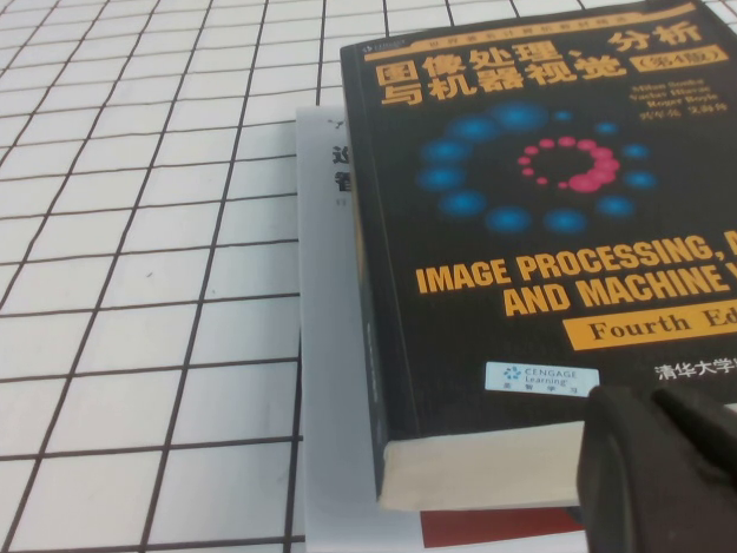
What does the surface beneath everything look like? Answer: White with a grid of black lines
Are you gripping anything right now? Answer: Nothing that I can see
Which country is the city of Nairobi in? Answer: Kenya
What distance is the book at (547, 219) from the camera at in cm? Roughly is fine. Answer: 25cm
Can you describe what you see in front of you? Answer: A thick black book with orange and yellow lettering in Chinese and English lies on top of a paler book or booklet. Its cover shows rings of blue and pink dots, and both rest on a white surface with a black grid. A dark, blurry shape, probably part of my gripper, pokes in at the lower right.
